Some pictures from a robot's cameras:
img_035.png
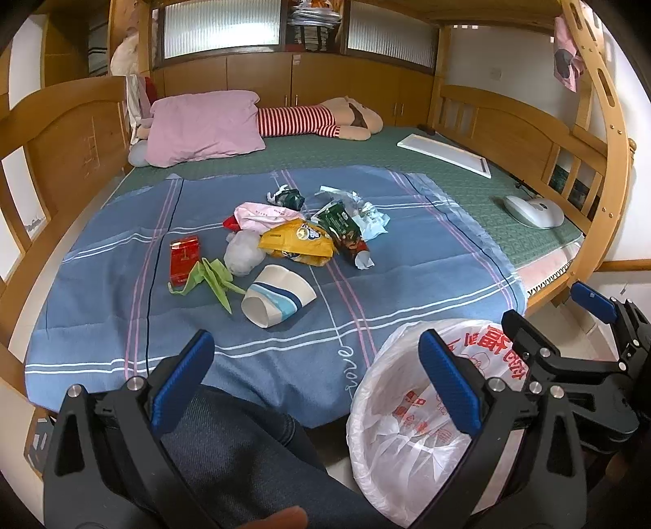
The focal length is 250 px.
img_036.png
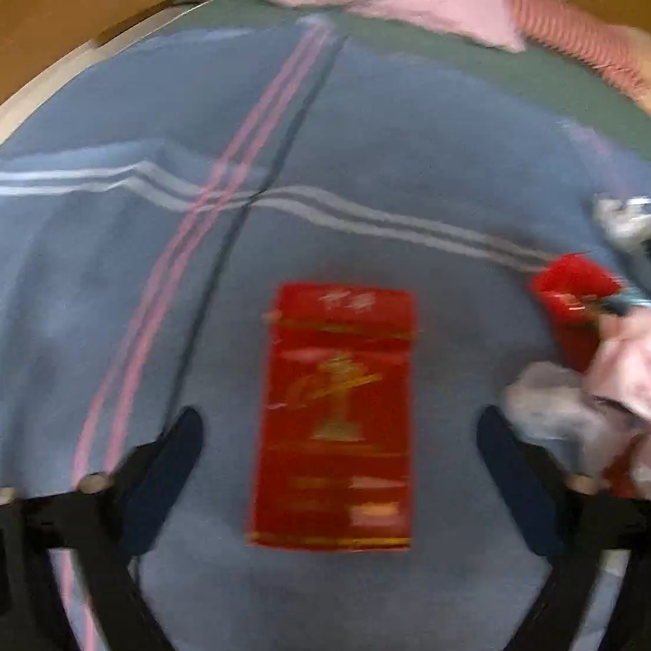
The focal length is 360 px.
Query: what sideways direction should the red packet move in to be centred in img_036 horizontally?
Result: Left
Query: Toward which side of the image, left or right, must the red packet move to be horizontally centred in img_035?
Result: Right
